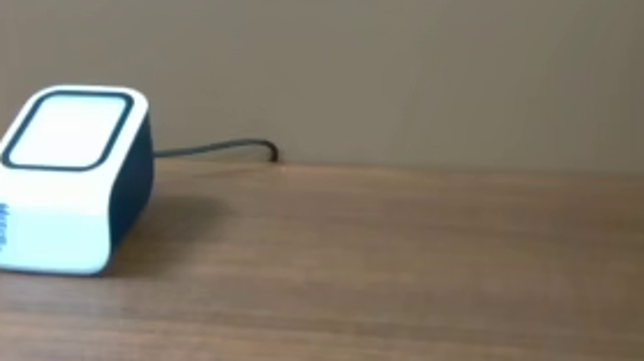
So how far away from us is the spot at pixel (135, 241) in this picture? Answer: 522mm
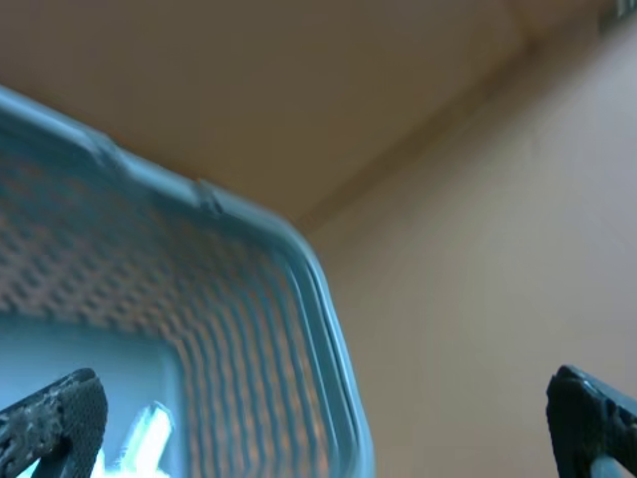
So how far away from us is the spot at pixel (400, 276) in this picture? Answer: 763mm
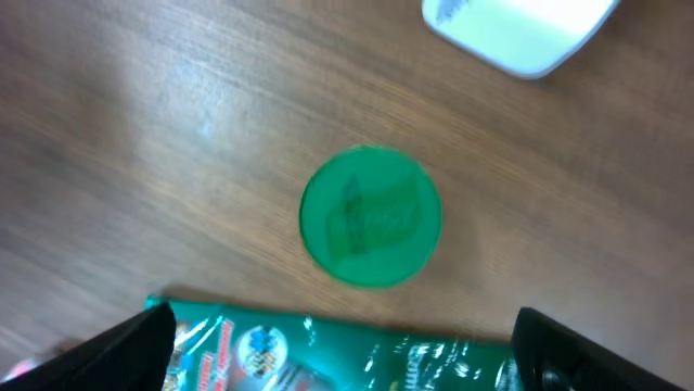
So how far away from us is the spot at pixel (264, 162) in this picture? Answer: 248mm
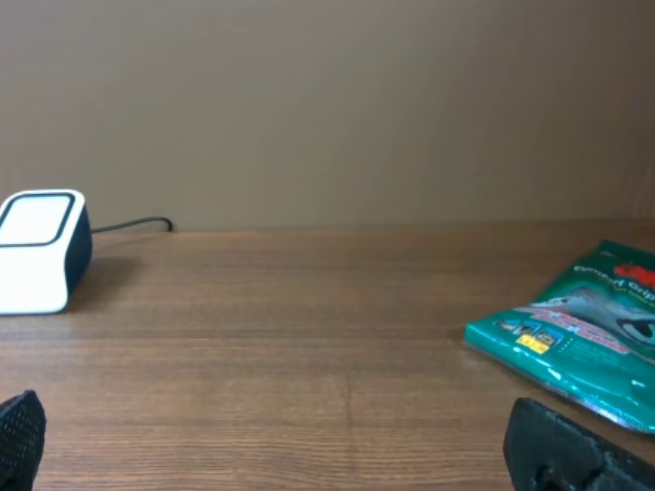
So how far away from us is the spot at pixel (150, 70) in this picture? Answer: 513mm
